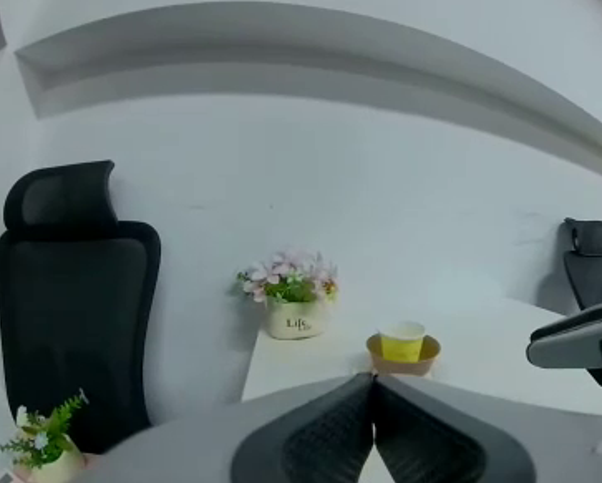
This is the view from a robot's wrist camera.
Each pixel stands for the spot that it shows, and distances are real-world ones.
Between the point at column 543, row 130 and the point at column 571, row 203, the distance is 13.7 inches.
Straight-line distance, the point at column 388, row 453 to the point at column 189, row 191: 25.5 inches.
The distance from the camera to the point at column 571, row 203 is 25.9 inches.
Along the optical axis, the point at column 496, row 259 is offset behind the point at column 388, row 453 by 22.3 inches.
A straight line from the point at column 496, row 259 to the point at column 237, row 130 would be 33.8 inches long.
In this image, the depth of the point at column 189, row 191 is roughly 24.2 inches.
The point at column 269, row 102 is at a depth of 24.0 inches.
